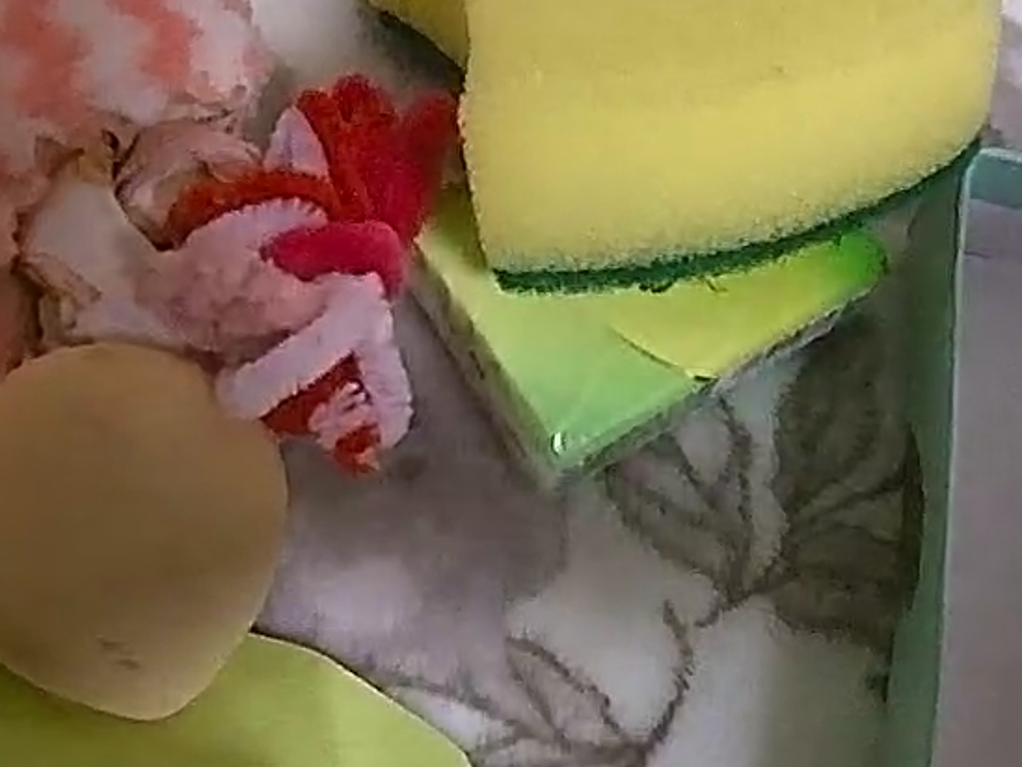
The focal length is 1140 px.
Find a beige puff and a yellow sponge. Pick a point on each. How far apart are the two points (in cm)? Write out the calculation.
Beige puff: at (108, 518), depth ≈ 14.5 cm
Yellow sponge: at (708, 64), depth ≈ 13.0 cm
Offset across the image ≈ 9.4 cm
Depth offset = 14.5 - 13.0 = 1.5 cm
Distance = √(offset across the image² + depth offset²) = √(9.4² + 1.5²) = 9.5 cm
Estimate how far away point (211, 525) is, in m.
0.15
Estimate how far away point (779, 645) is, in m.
0.17
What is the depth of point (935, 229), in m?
0.17
